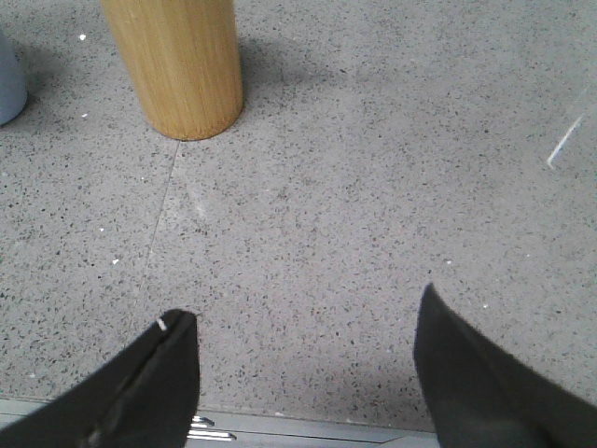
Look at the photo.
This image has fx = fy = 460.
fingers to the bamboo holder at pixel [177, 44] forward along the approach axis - 19.3 cm
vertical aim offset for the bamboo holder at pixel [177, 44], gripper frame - up 6.8 cm
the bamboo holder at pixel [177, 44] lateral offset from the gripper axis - left 7.4 cm
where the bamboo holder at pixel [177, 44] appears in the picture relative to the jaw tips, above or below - above
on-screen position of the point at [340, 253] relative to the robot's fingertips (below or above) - above
